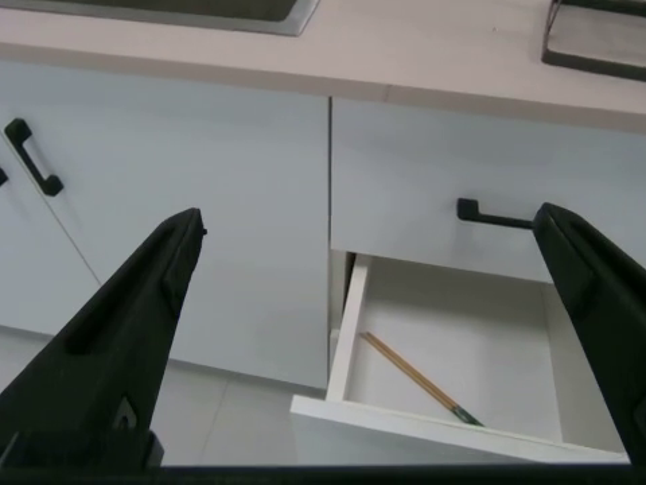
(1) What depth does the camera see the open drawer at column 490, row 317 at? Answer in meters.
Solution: 0.629
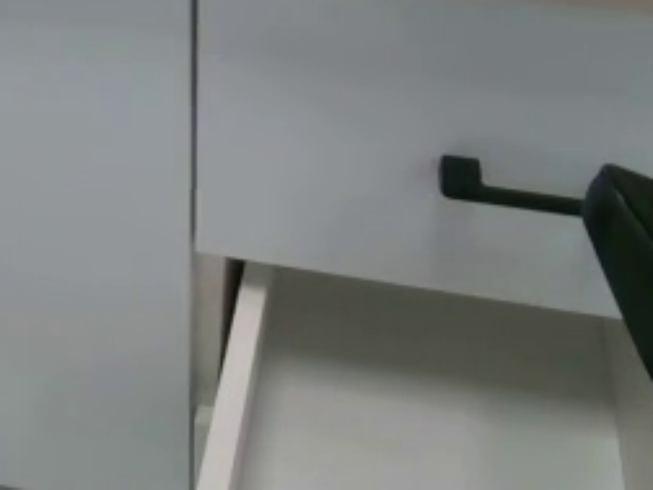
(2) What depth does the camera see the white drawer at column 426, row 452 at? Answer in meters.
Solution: 0.620
